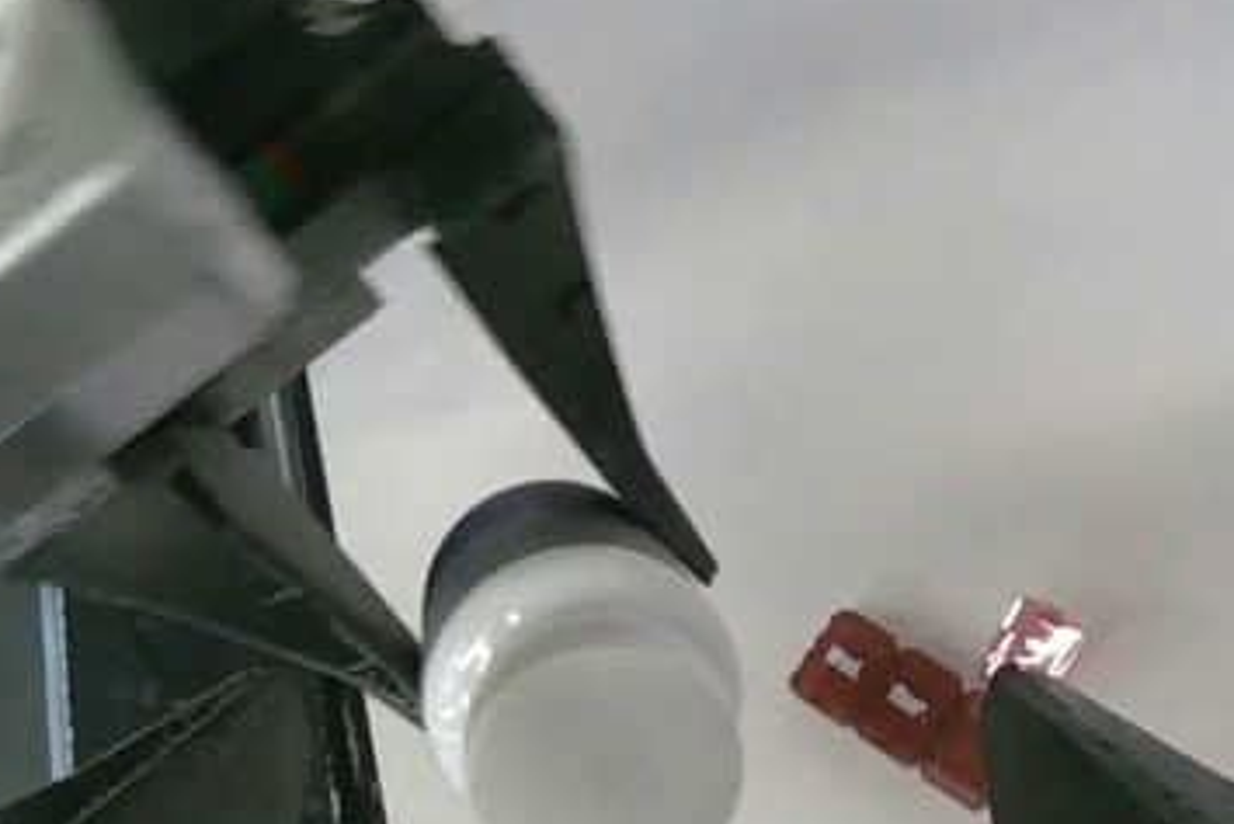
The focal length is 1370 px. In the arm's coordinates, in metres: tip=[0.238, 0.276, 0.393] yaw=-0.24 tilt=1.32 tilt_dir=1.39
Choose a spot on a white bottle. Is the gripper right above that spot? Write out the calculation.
White bottle: pixel (585, 686)
Spot straight below the gripper: (718, 796)
Offset right in the picture ≈ -0.015 m
Offset up in the picture ≈ 0.013 m
Picture right, in the arm's axes = (cos(yaw), sin(yaw)) = (cos(-0.24), sin(-0.24)) = (0.971, -0.238)
Picture up, in the arm's axes = (-sin(yaw), cos(yaw)) = (0.238, 0.971)
Move = offset right × picture right + offset up × picture up = -0.015 × (0.971, -0.238) + 0.013 × (0.238, 0.971) = (-0.011, 0.016) m
Goal = tip + move = (0.238, 0.276) + (-0.011, 0.016) = (0.227, 0.292) m
Length of the move = √((-0.011)² + 0.016²) = 0.019 m
Lined up (within 0.02 m)? 0.019 < 0.02, so yes
